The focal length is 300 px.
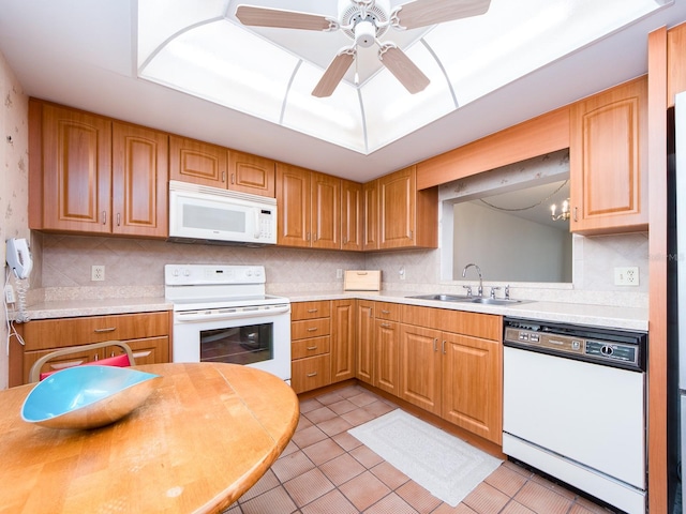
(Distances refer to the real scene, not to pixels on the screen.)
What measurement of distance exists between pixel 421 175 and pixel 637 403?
7.02 feet

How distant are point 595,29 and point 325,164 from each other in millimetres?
2060

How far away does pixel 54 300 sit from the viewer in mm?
2139

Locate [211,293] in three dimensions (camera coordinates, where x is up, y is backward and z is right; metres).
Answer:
(-0.32, -2.67, -1.15)

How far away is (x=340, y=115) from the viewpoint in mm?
2471

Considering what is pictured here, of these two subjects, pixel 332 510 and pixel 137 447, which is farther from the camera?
pixel 332 510

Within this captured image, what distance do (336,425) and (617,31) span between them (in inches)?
107

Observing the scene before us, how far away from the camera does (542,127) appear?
2002 millimetres

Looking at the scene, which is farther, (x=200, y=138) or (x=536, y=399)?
(x=200, y=138)

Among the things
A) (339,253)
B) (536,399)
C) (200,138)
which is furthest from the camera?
(339,253)

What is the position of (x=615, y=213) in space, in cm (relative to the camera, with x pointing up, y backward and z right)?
(24, -166, 149)

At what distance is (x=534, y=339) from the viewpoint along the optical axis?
66.1 inches

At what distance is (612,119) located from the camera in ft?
5.60

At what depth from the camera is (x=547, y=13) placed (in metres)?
1.53

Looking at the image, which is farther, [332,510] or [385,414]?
[385,414]

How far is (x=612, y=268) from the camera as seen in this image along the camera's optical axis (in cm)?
190

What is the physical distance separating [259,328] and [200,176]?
1326 mm

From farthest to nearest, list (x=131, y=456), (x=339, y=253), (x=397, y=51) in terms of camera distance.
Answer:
(x=339, y=253), (x=397, y=51), (x=131, y=456)

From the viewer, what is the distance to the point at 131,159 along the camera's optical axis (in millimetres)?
2209

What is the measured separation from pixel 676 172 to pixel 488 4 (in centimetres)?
101

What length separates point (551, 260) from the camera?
19.9 ft

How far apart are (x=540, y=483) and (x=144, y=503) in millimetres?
1976

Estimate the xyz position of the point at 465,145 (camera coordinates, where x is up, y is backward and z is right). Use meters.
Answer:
(0.91, -2.46, 0.99)
